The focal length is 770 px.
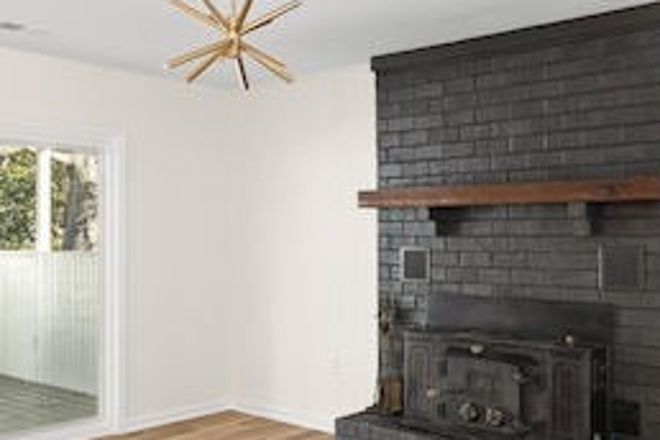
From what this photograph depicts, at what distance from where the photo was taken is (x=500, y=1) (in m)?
3.69

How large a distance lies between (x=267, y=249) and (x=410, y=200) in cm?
157

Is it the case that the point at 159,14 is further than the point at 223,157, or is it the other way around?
the point at 223,157

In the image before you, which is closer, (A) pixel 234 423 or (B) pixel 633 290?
(B) pixel 633 290

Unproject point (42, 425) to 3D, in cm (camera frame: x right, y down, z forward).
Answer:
(-181, 131, 493)

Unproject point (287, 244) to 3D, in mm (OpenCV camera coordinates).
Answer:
(-287, 182, 5500)

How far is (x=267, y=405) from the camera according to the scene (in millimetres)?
5595

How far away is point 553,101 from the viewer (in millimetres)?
4035

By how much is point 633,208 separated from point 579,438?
1.15 metres

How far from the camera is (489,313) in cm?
423

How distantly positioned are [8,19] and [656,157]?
10.9ft

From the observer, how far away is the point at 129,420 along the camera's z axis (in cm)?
522

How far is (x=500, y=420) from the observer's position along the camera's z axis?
149 inches

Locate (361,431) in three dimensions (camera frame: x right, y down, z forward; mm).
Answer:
(186, 1183, 4255)

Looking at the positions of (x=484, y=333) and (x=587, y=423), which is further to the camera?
(x=484, y=333)

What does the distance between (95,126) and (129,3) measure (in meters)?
1.50

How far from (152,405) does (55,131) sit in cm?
194

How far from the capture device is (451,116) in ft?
14.7

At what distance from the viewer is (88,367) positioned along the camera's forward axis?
521 centimetres

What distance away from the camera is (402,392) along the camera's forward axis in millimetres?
4377

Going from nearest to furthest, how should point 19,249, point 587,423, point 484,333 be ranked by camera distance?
point 587,423 < point 484,333 < point 19,249

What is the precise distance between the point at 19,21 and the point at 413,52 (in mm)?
2164

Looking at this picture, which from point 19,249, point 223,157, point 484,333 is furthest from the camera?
point 223,157
